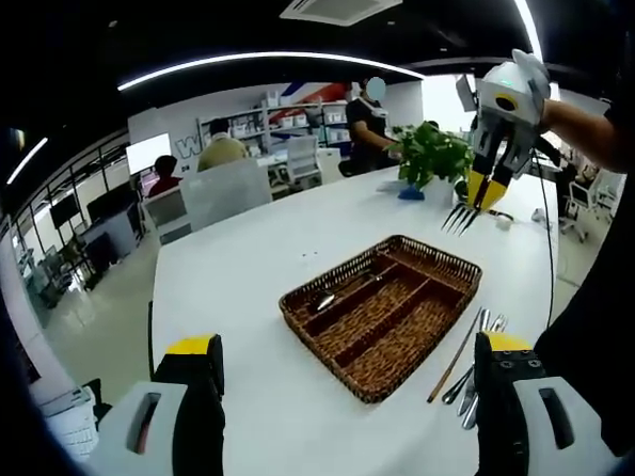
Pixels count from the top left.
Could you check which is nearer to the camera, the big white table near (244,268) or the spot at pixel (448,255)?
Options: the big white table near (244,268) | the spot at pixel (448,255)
the spot at pixel (448,255)

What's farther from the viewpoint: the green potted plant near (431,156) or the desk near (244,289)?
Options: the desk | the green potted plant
the green potted plant

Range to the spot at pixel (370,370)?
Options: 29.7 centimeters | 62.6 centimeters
29.7 centimeters

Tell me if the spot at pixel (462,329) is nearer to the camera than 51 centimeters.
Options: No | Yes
Yes

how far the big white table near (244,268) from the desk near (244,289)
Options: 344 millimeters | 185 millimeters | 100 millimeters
100 millimeters

